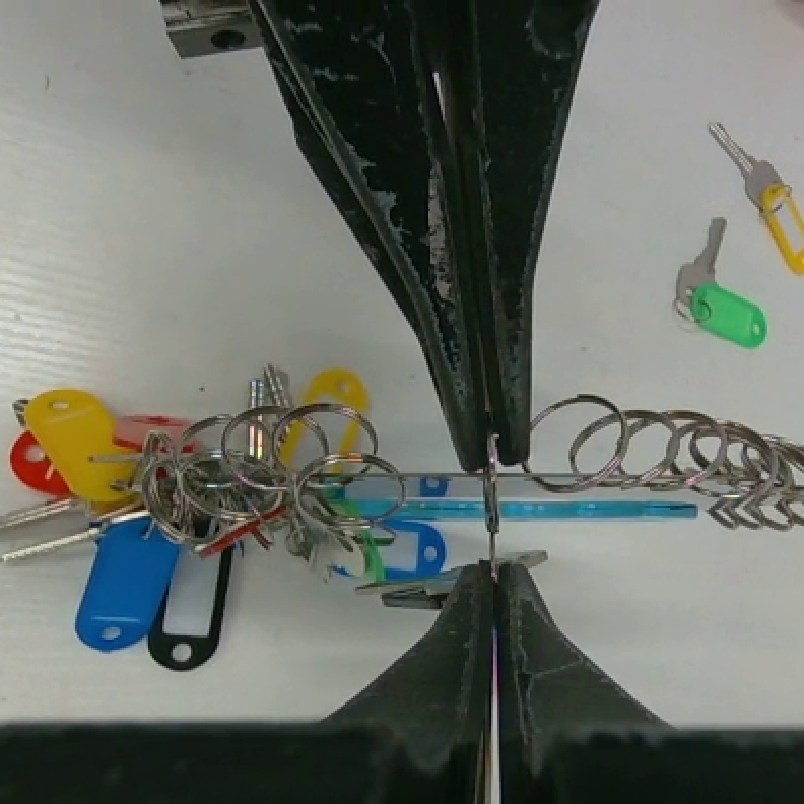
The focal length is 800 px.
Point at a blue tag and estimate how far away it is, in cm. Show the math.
Pixel: (135, 563)
Edges: (90, 575), (163, 598)
Span in pixels = sqrt((163 - 90)^2 + (598 - 575)^2) = 77 px
True span ≈ 2.2 cm
Distance from the camera = focal length * true span / span in pixels = 800 * 2.2 / 77 = 22.9 cm
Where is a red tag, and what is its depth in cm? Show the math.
Pixel: (31, 465)
Edges: (14, 441), (51, 494)
Span in pixels = sqrt((51 - 14)^2 + (494 - 441)^2) = 65 px
True span ≈ 1.9 cm
Distance from the camera = focal length * true span / span in pixels = 800 * 1.9 / 65 = 23.4 cm
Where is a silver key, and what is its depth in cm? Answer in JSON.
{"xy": [63, 506], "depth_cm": 24.1}
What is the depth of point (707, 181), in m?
0.381
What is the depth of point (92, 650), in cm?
24.4
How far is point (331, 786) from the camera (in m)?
0.032
